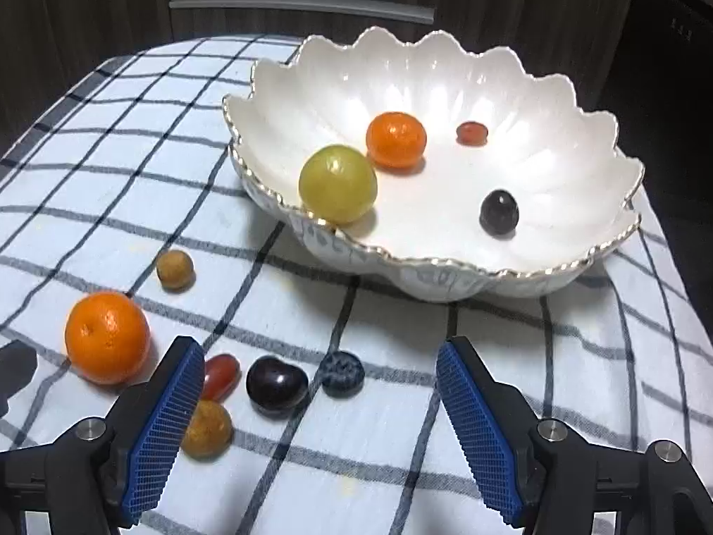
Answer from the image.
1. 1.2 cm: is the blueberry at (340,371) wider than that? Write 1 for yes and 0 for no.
1
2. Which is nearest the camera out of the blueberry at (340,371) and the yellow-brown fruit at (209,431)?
the yellow-brown fruit
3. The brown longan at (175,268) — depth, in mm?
237 mm
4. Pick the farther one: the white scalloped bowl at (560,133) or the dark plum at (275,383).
the white scalloped bowl
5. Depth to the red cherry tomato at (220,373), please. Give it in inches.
8 in
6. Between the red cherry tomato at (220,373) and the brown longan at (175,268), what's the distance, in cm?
7 cm
